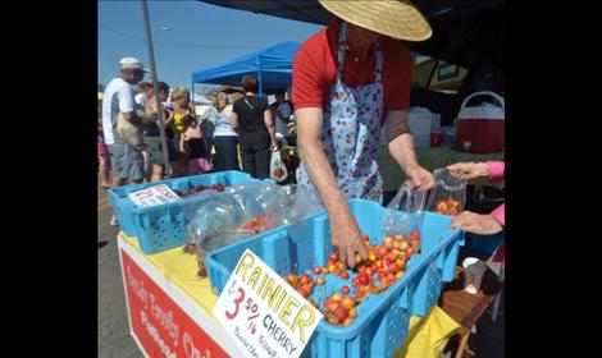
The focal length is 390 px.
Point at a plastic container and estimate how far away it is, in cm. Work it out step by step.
Location: (165, 215)
Endpoints: (122, 229), (270, 180)
Size in the image = sqrt((270 - 122)^2 + (229 - 180)^2) = 156 px
Physical size: about 67.5 cm
Distance from the camera = focal length * physical size / size in the image = 390 * 67.5 / 156 = 168.8 cm
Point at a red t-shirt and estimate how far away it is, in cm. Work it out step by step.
Location: (354, 72)
Endpoints: (292, 68), (411, 73)
Size in the image = sqrt((411 - 292)^2 + (73 - 68)^2) = 119 px
Physical size: about 49.2 cm
Distance from the camera = focal length * physical size / size in the image = 390 * 49.2 / 119 = 161.2 cm
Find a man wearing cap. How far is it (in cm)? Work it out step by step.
Location: (110, 114)
Endpoints: (115, 224), (124, 58)
Size in the image = sqrt((124 - 115)^2 + (224 - 58)^2) = 166 px
Physical size: about 146.6 cm
Distance from the camera = focal length * physical size / size in the image = 390 * 146.6 / 166 = 344.4 cm
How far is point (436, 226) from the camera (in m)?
1.643
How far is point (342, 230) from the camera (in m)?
1.414
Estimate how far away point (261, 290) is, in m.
1.135
